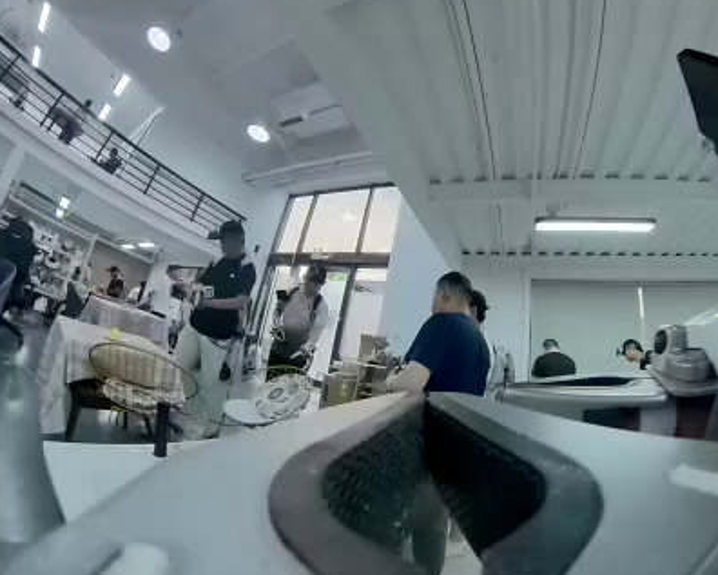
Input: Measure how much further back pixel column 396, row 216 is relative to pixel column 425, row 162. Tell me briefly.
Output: The gap is 3.25 m.
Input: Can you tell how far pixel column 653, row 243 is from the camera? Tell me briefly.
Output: Around 2.28 m.
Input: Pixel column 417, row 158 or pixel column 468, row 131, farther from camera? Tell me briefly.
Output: Pixel column 417, row 158, by depth.
